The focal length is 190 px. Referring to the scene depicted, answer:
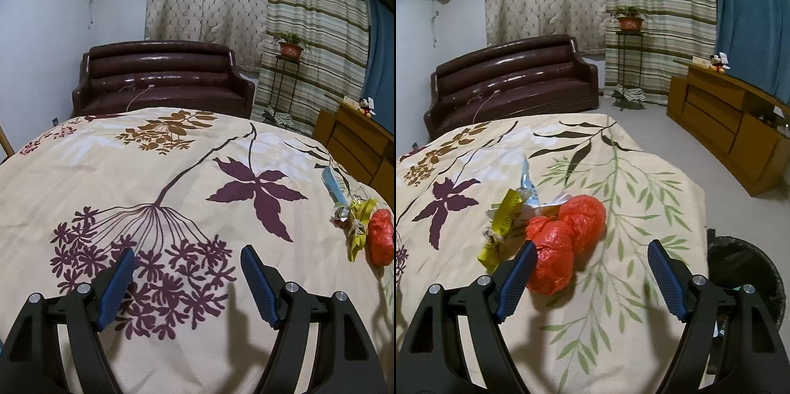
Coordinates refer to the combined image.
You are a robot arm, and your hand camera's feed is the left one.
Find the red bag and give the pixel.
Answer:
(380, 239)

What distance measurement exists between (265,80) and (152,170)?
99.54 inches

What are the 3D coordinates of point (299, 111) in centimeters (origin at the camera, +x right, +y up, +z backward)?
(132.2, 109.7, -193.1)

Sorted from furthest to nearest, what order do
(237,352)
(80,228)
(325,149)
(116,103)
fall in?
(116,103), (325,149), (80,228), (237,352)

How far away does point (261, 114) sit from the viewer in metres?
2.221

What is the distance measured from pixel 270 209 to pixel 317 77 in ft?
8.123

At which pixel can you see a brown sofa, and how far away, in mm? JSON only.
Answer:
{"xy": [160, 82], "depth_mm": 1779}

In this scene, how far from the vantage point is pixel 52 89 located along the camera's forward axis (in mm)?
1190

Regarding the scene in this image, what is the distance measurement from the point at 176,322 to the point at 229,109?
2017mm

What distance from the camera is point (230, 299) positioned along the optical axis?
118 millimetres

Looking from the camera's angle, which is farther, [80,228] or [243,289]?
[80,228]

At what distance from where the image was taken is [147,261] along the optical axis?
13.4 centimetres

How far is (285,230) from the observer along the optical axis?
171 mm

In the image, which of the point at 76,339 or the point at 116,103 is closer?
the point at 76,339

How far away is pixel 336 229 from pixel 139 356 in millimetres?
236

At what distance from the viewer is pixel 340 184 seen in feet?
0.811

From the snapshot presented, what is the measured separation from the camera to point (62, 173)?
0.205 meters

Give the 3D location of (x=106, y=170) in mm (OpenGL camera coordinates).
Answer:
(-114, 35, -215)

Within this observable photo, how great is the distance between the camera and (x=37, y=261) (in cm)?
11.5
